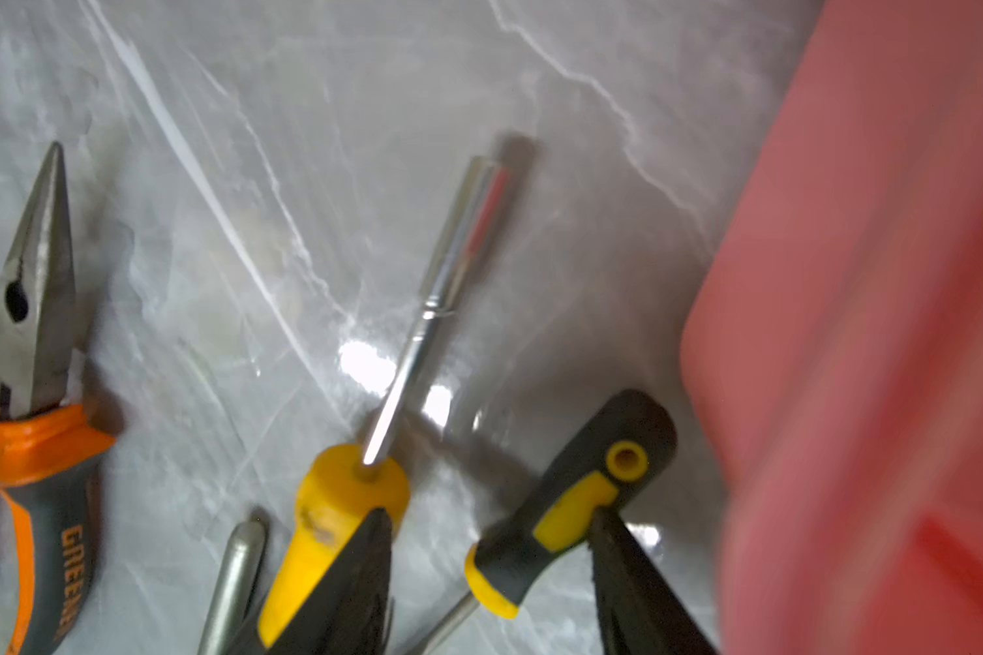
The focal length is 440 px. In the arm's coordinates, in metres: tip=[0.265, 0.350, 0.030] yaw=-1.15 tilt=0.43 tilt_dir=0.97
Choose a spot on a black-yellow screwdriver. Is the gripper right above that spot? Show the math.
Black-yellow screwdriver: at (569, 498)
Spot straight below the gripper: (502, 483)
Error right in the picture ≈ 0.018 m
Error up in the picture ≈ 0.006 m (measured in the arm's xy plane; from this camera angle, the point appears below the landing spot)
Picture right, in the arm's axes = (cos(yaw), sin(yaw)) = (cos(-1.15), sin(-1.15)) = (0.408, -0.913)
Picture up, in the arm's axes = (-sin(yaw), cos(yaw)) = (0.913, 0.408)
Move = error right * picture right + error up * picture up = 0.018 * (0.408, -0.913) + 0.006 * (0.913, 0.408) = (0.013, -0.014) m
New position = tip + move = (0.265, 0.350) + (0.013, -0.014) = (0.278, 0.336) m
Length of the move = sqrt(0.013^2 + (-0.014)^2) = 0.019 m
Lined up (within 0.02 m)? 0.019 < 0.02, so yes
